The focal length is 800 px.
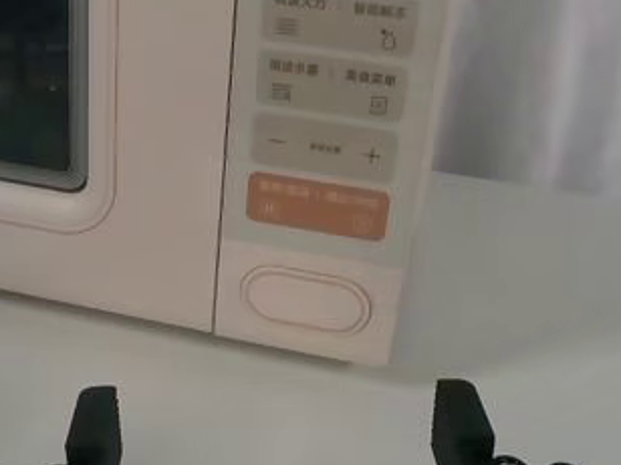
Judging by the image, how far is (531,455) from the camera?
353 millimetres

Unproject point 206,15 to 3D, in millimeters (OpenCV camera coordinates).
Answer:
(-41, -85, 302)

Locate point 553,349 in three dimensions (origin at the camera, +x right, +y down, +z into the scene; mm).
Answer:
(122, 58, 422)

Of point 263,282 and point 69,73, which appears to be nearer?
point 69,73

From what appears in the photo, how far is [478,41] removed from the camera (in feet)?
2.088

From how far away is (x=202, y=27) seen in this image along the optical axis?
1.000 ft

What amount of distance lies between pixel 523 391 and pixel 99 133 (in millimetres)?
228

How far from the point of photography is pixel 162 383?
359 millimetres

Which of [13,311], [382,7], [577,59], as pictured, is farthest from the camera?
[577,59]

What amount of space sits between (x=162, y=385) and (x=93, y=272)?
61 millimetres

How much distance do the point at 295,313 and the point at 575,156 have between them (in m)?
0.394

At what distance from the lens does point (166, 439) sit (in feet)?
1.081

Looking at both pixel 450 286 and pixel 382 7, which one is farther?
pixel 450 286

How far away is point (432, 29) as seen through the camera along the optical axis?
0.292m

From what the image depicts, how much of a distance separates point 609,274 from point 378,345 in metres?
0.201

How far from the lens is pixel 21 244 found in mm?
368

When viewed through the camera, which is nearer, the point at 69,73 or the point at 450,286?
the point at 69,73

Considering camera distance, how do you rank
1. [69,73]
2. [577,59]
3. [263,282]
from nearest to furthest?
[69,73] < [263,282] < [577,59]

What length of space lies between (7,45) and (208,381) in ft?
0.570

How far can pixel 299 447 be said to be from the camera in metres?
0.338

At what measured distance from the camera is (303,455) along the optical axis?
13.13 inches

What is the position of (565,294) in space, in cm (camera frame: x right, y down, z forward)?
(14.3, 3.4, 46.8)

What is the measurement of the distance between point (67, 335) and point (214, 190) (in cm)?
10.8
